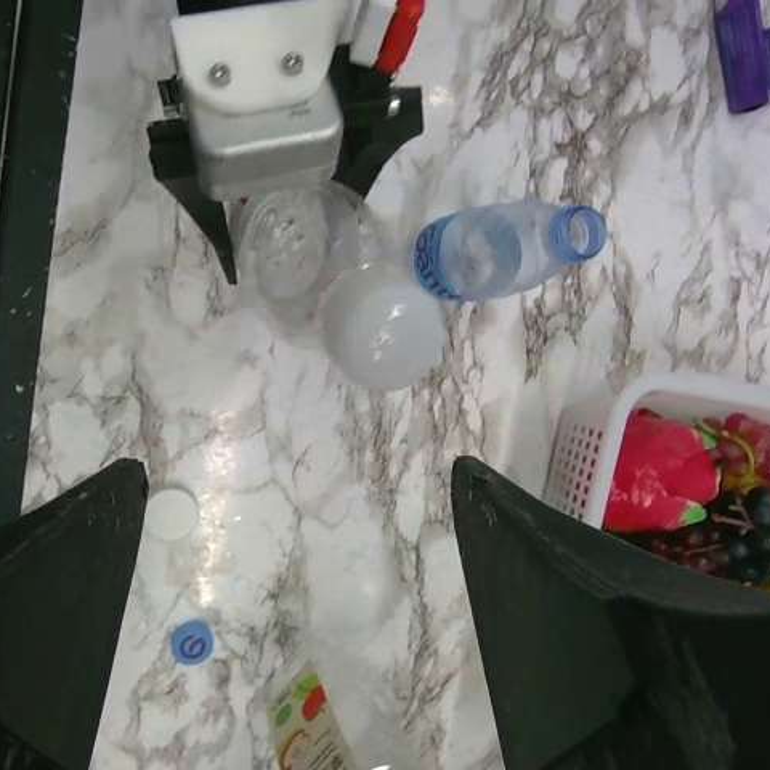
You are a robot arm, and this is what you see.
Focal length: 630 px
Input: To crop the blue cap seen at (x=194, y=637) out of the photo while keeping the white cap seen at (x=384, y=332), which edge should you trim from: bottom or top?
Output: bottom
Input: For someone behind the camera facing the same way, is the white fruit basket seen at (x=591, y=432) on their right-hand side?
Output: yes
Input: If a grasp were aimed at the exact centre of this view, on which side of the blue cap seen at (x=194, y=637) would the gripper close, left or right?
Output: right
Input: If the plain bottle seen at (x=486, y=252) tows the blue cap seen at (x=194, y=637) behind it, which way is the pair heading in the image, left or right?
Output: right
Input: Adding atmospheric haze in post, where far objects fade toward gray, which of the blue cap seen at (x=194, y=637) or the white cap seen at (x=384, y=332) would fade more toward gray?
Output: the blue cap
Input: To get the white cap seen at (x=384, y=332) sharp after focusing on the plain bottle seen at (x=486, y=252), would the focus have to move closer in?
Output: yes
